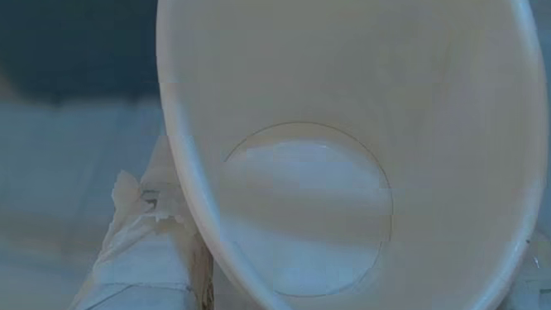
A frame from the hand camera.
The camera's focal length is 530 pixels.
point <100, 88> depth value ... 23.1 cm
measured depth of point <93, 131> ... 22.4 cm
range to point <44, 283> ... 19.1 cm
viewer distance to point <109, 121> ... 22.7 cm
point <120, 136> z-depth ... 22.3 cm
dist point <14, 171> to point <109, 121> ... 4.2 cm
